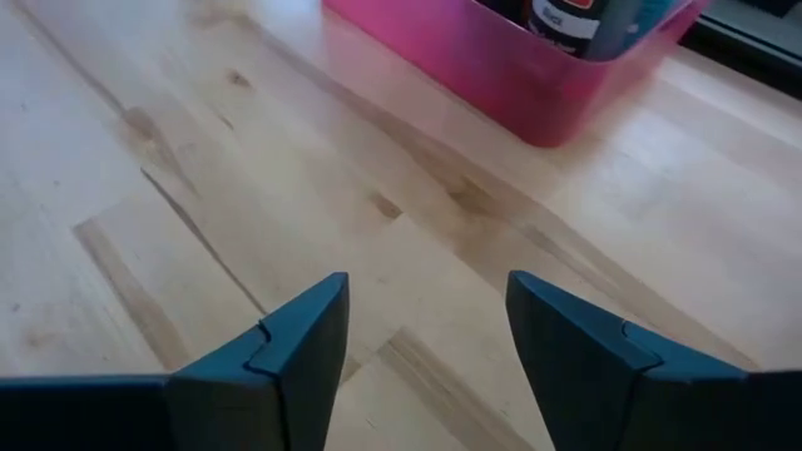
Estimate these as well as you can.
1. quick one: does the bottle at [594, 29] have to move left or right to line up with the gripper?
left
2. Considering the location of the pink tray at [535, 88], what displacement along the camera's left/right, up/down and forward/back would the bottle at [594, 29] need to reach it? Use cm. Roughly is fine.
2 left / 2 down / 3 forward
